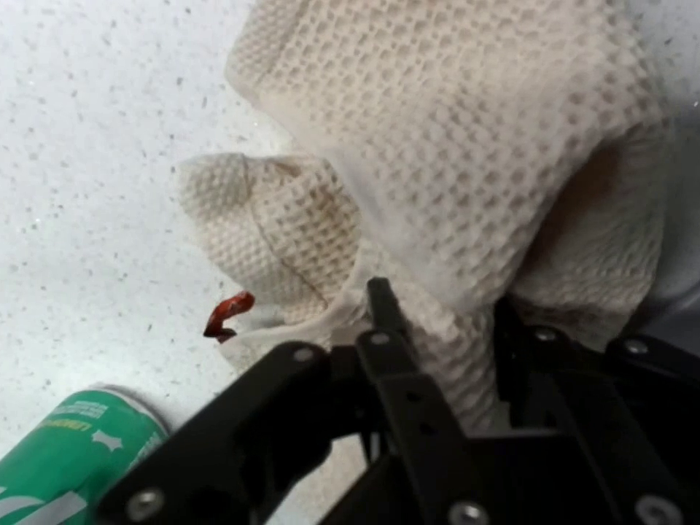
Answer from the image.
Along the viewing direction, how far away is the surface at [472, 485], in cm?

7.5 cm

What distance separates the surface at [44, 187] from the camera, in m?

0.203 m

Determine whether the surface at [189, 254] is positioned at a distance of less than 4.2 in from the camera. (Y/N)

N

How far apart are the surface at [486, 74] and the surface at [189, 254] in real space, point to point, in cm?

12.7 cm

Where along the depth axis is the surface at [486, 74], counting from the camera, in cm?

12.9 cm

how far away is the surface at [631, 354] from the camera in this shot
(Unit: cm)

11.7 cm

